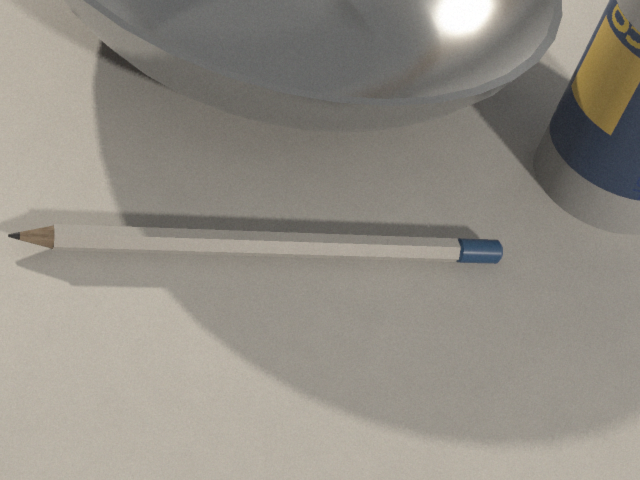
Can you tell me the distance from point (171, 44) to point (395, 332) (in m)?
0.128

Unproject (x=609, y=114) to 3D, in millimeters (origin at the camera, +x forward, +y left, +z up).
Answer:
(390, -88, 38)

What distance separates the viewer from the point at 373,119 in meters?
0.364

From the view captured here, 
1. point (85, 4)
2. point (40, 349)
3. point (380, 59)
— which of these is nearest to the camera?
point (40, 349)

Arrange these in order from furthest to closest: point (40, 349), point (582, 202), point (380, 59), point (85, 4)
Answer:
point (380, 59) > point (582, 202) > point (85, 4) > point (40, 349)

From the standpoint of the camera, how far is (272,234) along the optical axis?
1.188 feet

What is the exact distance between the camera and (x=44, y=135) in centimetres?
37.7

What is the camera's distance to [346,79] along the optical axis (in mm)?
429

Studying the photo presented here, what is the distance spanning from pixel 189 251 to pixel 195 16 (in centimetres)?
11.1

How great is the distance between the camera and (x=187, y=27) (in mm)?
427

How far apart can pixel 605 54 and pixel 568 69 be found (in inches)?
3.59

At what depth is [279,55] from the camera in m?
0.429

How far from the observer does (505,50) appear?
0.423 meters

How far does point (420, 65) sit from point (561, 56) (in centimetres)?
7.0

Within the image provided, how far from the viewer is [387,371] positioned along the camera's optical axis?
34.6 centimetres

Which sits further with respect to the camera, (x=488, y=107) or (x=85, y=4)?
(x=488, y=107)

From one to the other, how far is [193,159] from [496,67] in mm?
105

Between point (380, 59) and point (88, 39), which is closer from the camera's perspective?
point (88, 39)

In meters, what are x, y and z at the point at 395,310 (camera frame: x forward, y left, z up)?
(0.363, -0.021, -0.020)

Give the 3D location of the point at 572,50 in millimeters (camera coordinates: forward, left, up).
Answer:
(487, -96, 72)

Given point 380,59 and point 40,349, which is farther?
point 380,59

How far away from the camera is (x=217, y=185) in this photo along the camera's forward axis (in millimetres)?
381

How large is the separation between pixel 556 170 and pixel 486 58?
4.5cm
